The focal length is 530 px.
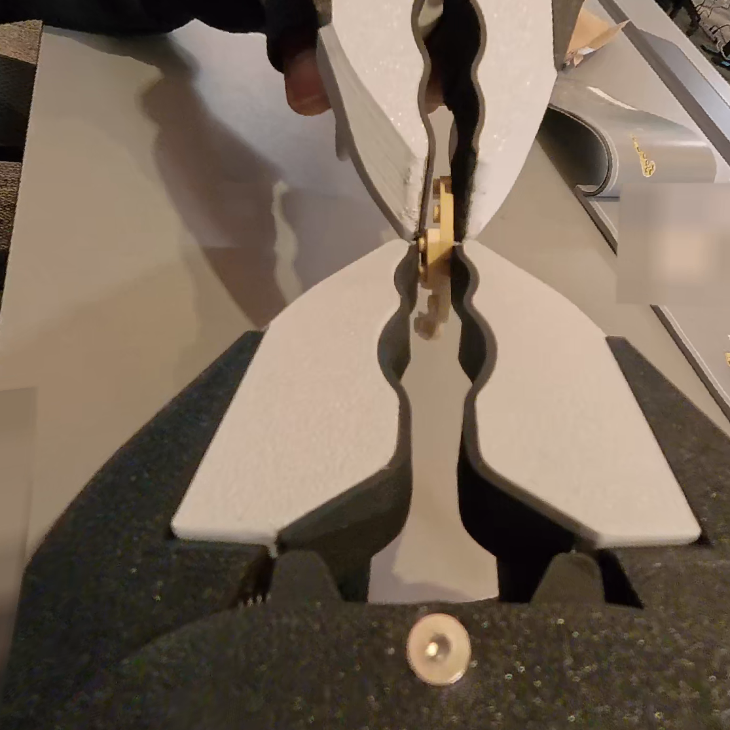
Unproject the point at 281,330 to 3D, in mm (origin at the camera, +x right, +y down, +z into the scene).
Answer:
(-15, -7, 99)

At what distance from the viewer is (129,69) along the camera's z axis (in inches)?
9.73

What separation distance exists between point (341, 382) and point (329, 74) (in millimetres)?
85

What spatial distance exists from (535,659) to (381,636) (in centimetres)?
1.5

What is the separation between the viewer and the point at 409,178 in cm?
12.5

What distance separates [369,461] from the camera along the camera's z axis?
0.07 meters

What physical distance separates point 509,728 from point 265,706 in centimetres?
2.1

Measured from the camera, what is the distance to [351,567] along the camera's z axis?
80 millimetres

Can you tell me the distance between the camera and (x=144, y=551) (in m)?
0.07

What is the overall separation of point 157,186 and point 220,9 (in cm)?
8.4

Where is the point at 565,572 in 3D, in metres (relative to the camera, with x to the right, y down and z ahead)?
(0.023, 0.023, 0.061)

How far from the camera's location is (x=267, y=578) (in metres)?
0.07

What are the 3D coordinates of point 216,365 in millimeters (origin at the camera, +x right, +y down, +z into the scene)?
(-24, -1, 93)

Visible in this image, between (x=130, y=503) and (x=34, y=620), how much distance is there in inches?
0.55

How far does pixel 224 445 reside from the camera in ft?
0.26

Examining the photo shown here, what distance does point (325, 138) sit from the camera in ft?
0.89

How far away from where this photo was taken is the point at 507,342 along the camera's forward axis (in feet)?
0.30
